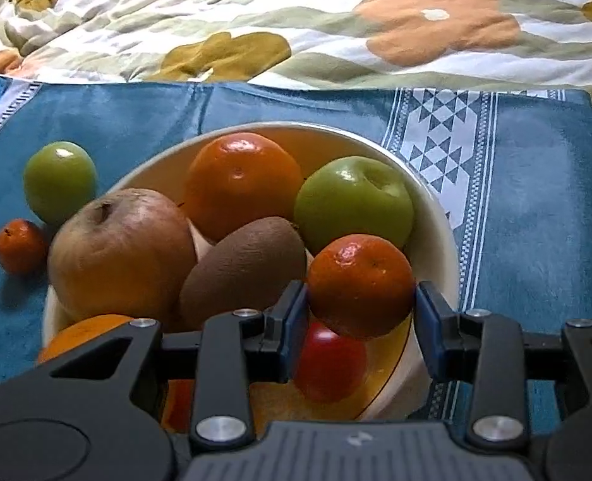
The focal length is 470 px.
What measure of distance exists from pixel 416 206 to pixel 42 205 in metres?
0.24

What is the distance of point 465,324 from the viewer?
0.341ft

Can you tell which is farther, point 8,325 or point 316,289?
point 8,325

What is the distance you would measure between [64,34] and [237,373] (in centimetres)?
126.4

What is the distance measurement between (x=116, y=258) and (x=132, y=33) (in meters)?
0.93

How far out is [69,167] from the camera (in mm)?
282

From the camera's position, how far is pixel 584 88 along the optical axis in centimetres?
53.5

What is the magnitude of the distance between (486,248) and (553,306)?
4.7 centimetres

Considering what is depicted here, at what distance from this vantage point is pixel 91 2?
3.514 ft

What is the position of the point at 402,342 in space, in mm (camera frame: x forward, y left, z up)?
(202, -46, -46)

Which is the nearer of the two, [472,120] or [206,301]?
[206,301]

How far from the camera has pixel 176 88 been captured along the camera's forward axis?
1.257 feet

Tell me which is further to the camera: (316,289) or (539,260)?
(539,260)

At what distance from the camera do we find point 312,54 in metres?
0.71

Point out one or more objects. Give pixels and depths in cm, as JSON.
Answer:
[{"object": "kiwi", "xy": [241, 269], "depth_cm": 19.4}, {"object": "bowl", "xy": [439, 234], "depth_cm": 20.0}, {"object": "small apple", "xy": [57, 180], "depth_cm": 27.8}, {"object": "larger apple", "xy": [120, 253], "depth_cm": 19.0}, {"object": "mandarin", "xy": [360, 285], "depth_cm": 13.2}, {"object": "cloth", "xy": [534, 196], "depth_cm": 23.4}]

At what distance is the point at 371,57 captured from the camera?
26.98 inches

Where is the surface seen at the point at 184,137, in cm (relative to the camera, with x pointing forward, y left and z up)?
(33.7, 8.4, 7.4)

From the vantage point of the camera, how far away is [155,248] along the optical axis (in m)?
0.20
